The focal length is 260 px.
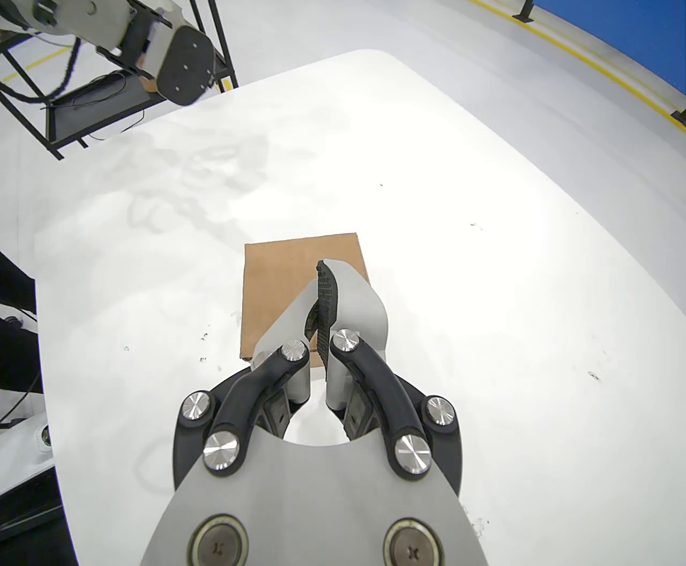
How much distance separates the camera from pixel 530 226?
286 mm

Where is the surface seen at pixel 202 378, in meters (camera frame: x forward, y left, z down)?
(0.225, 0.112, 0.084)

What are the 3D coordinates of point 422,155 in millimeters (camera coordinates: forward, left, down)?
(332, -114, -161)

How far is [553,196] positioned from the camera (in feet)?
0.988

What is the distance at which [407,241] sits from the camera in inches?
11.00

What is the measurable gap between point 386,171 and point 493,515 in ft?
1.117

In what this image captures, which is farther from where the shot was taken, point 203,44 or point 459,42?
point 459,42

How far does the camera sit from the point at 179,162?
1.106ft

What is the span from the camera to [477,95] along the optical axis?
1.380m

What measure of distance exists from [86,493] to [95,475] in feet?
0.048

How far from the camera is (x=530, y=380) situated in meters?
0.220

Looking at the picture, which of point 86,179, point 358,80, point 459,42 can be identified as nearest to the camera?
point 86,179

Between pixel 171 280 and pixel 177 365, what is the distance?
0.282 ft

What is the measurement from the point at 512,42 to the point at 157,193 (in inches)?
97.66

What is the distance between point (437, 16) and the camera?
5.834 ft

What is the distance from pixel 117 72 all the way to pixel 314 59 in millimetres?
1047

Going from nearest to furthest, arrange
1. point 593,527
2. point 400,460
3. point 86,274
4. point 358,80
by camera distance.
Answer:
point 400,460 < point 593,527 < point 86,274 < point 358,80

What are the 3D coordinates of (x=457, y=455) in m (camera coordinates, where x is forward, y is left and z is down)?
(0.067, -0.032, 0.045)

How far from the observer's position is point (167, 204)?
30.7cm

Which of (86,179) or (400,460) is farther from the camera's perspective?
(86,179)

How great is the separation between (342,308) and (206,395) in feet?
0.164

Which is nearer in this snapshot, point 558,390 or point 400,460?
point 400,460

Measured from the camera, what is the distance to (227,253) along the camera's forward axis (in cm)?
27.7
